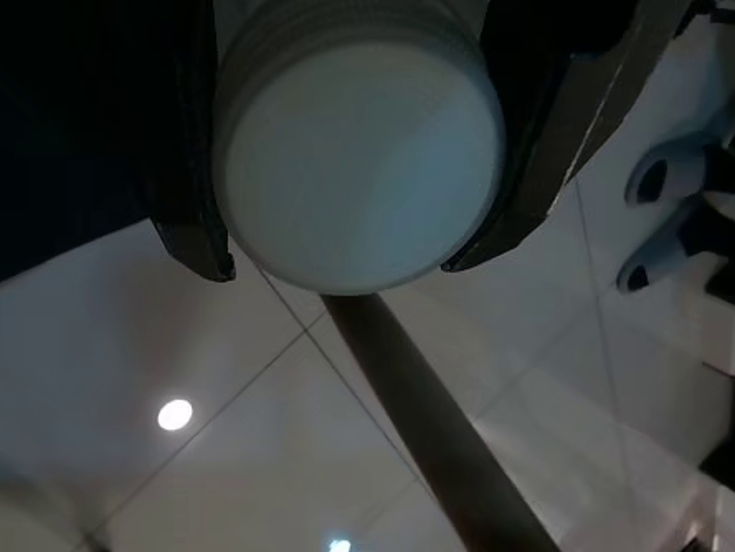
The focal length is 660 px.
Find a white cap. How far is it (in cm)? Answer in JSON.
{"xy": [357, 146], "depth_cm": 7.3}
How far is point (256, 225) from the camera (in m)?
0.081
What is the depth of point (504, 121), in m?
0.077
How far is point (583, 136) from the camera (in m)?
0.076
